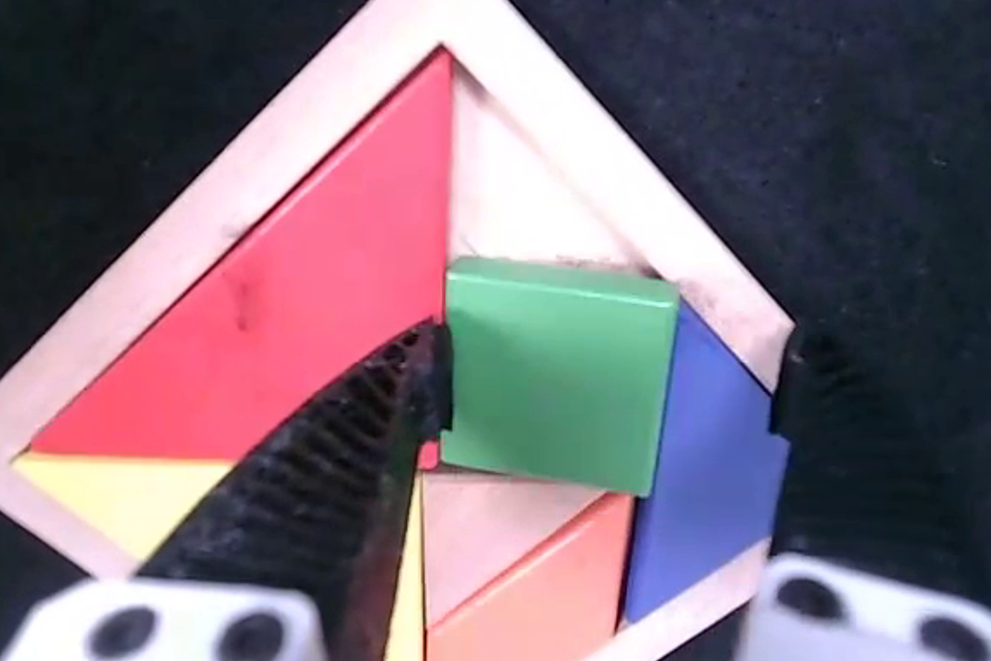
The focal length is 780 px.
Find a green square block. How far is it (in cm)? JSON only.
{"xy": [560, 373], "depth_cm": 12.7}
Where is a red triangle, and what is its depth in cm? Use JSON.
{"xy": [339, 270], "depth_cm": 12.7}
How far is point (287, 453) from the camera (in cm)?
9.6
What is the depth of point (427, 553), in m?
0.15
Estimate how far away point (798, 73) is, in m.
0.13
